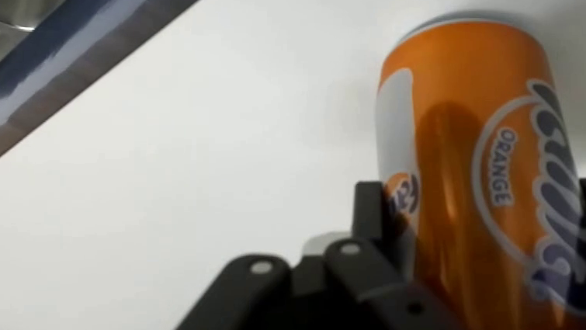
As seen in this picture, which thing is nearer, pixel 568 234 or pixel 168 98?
pixel 568 234

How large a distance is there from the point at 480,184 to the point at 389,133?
3.5 centimetres

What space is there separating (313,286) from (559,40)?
116 mm

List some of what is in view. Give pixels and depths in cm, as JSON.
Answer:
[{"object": "pale shelf", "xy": [222, 187], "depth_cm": 24.8}, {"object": "can", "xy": [478, 86], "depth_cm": 14.2}]

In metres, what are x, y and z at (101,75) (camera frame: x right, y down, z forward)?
(-0.058, -0.028, 0.186)

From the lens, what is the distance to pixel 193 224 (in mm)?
279

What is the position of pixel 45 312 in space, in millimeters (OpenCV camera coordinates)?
(-152, 92, 383)

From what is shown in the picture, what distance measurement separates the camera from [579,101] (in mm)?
200

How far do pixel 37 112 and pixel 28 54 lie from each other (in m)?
0.041

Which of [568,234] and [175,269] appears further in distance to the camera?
[175,269]

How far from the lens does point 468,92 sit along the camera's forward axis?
14.2cm

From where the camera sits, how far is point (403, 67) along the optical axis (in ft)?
0.525

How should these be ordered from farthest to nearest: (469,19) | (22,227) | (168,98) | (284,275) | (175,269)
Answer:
1. (175,269)
2. (22,227)
3. (168,98)
4. (469,19)
5. (284,275)

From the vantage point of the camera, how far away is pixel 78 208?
0.259 m

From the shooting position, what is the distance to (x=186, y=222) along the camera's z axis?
0.275 metres

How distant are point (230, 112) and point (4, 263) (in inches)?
6.88

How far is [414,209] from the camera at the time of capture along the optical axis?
5.35 inches

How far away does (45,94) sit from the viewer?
0.213 meters
